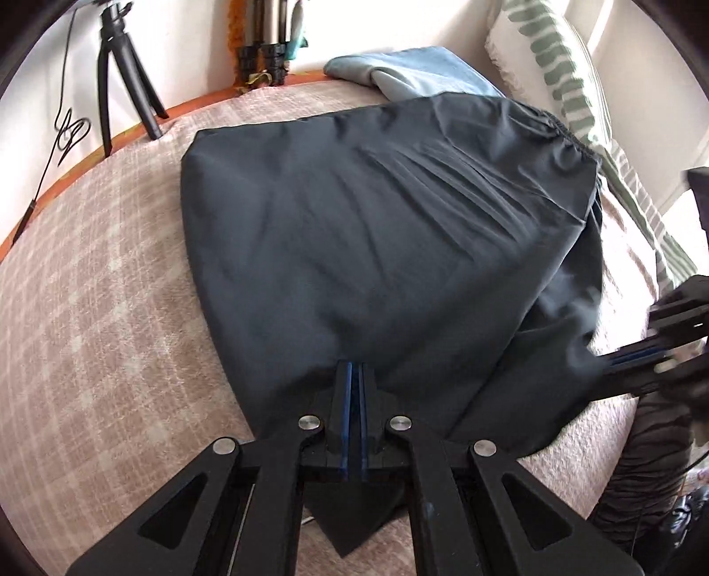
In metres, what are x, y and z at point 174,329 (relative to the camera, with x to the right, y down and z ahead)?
(-0.093, 0.016, 0.121)

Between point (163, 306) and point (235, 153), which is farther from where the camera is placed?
point (235, 153)

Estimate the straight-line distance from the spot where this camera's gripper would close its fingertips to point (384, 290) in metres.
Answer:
0.043

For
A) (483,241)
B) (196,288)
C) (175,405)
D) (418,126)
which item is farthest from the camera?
(418,126)

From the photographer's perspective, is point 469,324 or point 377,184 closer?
point 469,324

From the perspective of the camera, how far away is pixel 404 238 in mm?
155

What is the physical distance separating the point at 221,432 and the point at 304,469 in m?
0.063

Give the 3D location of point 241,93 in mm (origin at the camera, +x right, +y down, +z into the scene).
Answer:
(-139, -258, 250)

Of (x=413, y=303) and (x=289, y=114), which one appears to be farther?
(x=289, y=114)

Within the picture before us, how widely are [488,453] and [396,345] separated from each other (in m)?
0.072

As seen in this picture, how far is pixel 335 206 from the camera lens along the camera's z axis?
159 mm

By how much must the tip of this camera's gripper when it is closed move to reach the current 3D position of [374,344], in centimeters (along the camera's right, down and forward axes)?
(1.1, -1.3, -0.5)

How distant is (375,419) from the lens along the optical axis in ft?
0.254

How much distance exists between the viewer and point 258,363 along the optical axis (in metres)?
0.113

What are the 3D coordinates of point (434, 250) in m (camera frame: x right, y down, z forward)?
(0.049, -0.028, 0.153)

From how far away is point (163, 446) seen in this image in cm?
9.4

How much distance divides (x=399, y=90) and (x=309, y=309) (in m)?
0.287

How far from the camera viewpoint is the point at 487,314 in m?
0.132

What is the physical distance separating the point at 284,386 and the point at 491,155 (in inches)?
10.10

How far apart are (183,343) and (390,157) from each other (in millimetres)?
189

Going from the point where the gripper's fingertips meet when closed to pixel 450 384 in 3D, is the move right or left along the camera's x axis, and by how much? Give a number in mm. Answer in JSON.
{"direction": "right", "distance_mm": 48}

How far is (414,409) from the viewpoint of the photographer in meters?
0.115

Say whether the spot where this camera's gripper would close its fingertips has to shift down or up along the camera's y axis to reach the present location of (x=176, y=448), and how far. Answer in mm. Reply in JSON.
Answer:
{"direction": "down", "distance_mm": 37}

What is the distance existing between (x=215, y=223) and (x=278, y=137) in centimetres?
8.7

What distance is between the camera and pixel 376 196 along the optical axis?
0.167 meters

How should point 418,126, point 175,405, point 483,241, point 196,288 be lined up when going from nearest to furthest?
1. point 175,405
2. point 196,288
3. point 483,241
4. point 418,126

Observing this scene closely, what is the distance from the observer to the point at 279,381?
4.34 inches
